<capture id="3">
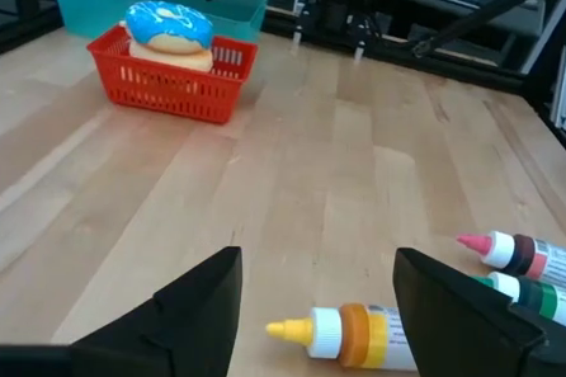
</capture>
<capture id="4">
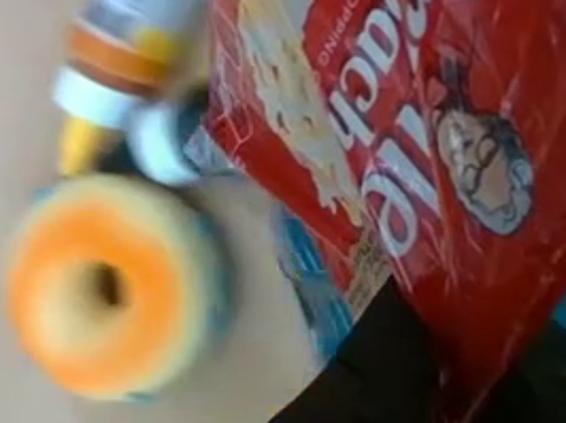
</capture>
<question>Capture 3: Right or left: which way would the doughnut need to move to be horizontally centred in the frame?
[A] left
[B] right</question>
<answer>[B] right</answer>
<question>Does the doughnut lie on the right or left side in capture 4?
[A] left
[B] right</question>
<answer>[A] left</answer>
